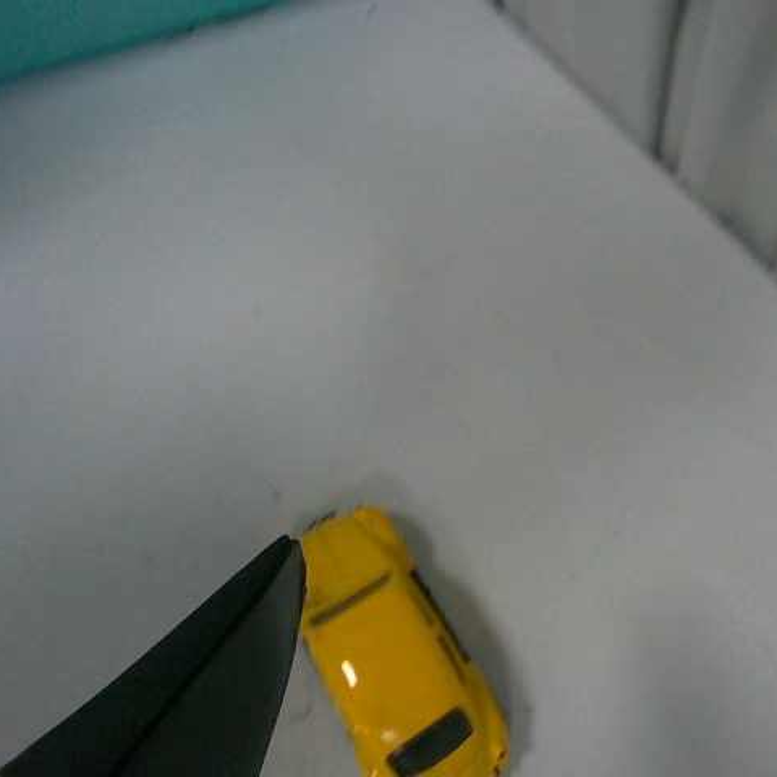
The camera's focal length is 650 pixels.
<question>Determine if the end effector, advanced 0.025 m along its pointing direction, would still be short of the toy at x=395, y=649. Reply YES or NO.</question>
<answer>YES</answer>
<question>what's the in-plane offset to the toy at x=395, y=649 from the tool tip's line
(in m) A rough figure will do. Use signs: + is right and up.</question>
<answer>(-0.04, -0.09)</answer>
